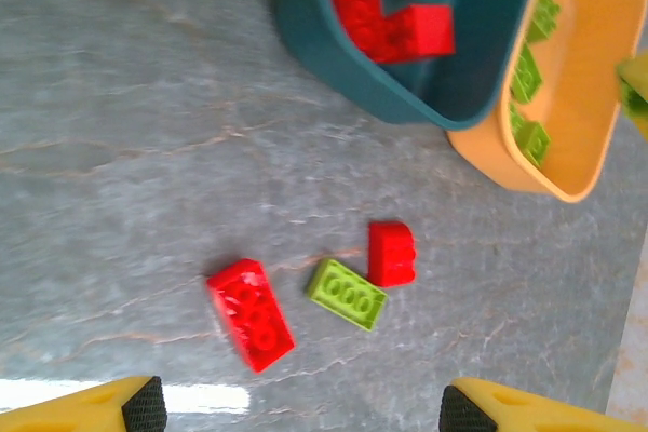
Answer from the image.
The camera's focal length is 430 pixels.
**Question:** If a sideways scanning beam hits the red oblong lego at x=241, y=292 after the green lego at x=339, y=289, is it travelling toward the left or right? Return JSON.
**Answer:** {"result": "left"}

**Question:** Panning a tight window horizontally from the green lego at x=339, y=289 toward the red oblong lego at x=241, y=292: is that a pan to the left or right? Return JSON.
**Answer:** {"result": "left"}

